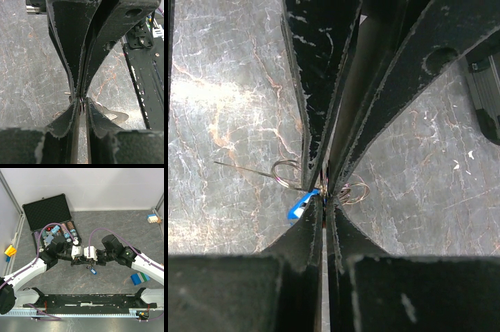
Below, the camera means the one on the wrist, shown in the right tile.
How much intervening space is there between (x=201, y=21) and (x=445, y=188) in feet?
1.090

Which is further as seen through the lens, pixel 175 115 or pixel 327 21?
pixel 175 115

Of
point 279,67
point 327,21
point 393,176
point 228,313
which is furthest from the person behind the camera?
point 393,176

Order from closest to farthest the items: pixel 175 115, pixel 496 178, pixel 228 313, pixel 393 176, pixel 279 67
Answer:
pixel 228 313 < pixel 175 115 < pixel 279 67 < pixel 393 176 < pixel 496 178

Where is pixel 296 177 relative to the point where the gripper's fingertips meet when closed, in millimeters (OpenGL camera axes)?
(-36, 5, -178)

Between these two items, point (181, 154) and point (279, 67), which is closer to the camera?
point (181, 154)

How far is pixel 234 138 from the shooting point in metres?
0.314

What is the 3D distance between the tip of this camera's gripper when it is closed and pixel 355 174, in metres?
0.194

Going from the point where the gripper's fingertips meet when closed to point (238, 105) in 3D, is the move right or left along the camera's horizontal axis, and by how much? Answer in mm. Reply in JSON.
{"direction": "left", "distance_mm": 98}

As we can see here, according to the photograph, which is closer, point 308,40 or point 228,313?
point 228,313

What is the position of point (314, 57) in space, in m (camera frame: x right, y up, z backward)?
(-0.005, 0.029, -0.079)

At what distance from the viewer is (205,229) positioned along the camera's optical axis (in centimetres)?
30.6

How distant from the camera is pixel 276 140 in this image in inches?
12.73

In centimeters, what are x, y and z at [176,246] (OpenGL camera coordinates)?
(-16.0, -8.1, -29.9)

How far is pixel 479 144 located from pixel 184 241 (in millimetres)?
359

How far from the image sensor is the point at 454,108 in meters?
0.371

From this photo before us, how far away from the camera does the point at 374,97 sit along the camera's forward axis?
9.1 centimetres

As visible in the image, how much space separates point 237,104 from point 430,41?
10.84 inches

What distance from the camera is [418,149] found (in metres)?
0.359

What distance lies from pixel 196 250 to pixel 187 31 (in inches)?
8.95

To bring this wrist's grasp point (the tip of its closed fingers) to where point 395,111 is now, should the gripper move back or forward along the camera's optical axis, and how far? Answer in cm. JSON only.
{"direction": "back", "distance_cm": 5.4}

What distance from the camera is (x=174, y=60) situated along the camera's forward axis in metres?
0.303

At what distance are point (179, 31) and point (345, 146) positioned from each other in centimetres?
28.6

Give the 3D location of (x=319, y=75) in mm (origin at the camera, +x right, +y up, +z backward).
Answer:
(-4, 26, -84)

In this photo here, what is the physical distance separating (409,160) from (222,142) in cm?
21.2

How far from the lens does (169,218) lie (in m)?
0.299

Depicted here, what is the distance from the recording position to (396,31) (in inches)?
2.92
